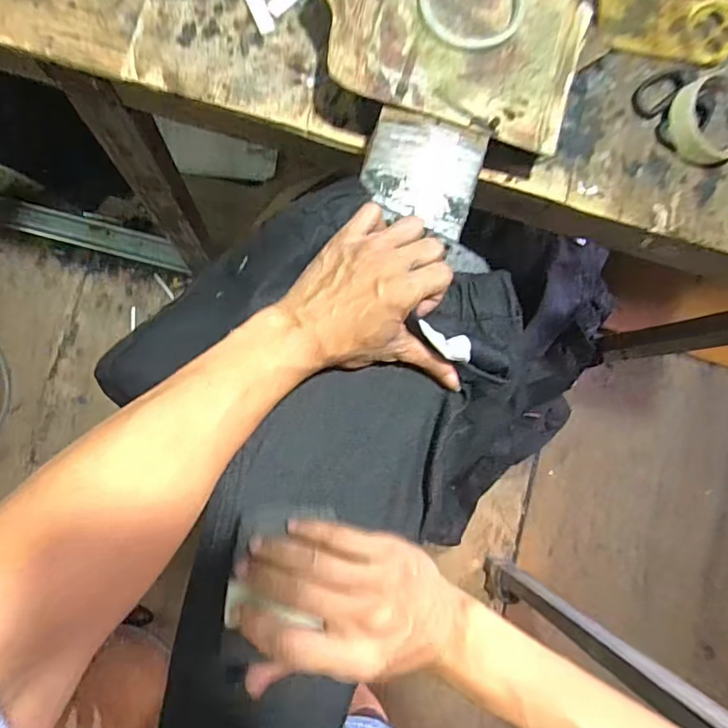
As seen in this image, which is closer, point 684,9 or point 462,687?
point 462,687

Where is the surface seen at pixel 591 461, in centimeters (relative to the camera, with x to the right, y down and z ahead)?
(62.9, 26.9, 150.8)

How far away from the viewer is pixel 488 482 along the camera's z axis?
1420 millimetres

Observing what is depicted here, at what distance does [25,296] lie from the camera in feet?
4.165

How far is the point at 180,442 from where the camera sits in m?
0.275

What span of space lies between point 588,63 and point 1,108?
140.0 cm

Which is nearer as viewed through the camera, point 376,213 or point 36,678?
point 36,678

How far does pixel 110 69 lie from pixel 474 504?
49.98 inches

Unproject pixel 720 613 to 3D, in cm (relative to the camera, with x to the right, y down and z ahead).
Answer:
(110.6, 77.6, 172.6)

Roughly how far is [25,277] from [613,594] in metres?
1.773

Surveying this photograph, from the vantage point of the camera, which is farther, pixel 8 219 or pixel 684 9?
pixel 8 219

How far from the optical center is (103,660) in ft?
3.329

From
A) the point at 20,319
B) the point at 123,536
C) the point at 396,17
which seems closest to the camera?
the point at 123,536

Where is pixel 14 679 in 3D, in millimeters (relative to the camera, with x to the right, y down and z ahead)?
(-128, 115, 190)

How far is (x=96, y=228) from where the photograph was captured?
1325 millimetres

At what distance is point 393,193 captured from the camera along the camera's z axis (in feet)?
1.477

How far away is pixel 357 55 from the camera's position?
448 mm

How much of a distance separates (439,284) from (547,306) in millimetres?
612

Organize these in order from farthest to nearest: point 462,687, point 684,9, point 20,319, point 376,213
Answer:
point 20,319 → point 684,9 → point 376,213 → point 462,687

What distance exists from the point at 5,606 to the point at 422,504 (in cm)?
30.4

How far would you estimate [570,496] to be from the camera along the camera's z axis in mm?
1505

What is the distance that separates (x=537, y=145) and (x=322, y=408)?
0.302m

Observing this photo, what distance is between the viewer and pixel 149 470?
0.251 meters
